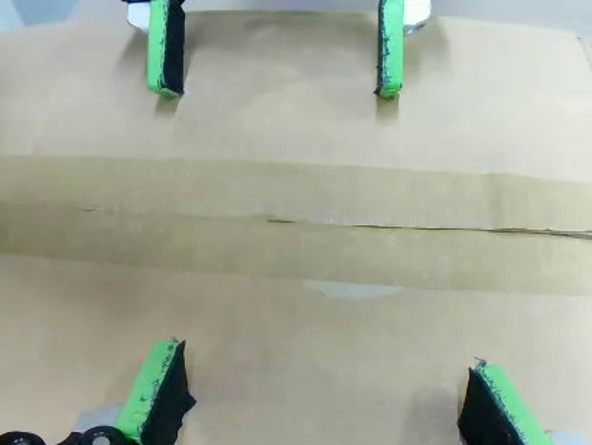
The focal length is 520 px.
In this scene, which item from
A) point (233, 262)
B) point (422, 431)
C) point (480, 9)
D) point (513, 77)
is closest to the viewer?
point (422, 431)

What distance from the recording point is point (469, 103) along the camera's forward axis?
0.659 ft

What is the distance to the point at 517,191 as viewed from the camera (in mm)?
176

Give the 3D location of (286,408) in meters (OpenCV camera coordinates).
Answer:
(-0.003, 0.053, 0.142)

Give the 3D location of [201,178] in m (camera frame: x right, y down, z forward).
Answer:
(-0.034, -0.016, 0.189)

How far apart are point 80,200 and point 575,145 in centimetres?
19.3

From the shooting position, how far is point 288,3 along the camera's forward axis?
41.7 cm

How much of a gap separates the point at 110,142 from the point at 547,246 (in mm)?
170

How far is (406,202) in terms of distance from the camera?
0.177 meters

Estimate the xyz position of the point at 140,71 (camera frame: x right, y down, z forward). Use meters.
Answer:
(-0.070, -0.069, 0.225)

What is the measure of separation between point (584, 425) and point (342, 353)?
7.7 centimetres

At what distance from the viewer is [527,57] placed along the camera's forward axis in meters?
0.215

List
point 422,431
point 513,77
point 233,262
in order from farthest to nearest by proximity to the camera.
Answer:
point 513,77
point 233,262
point 422,431

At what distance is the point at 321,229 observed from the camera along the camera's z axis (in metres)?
0.174

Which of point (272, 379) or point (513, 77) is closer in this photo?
point (272, 379)

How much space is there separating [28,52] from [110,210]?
12.8cm

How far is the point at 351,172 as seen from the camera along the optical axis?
185mm

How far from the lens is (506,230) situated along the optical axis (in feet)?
0.551

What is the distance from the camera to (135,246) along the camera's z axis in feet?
0.573

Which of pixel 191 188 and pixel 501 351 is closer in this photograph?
pixel 501 351

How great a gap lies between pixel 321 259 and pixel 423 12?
10.5 centimetres

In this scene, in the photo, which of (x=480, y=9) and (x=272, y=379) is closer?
(x=272, y=379)
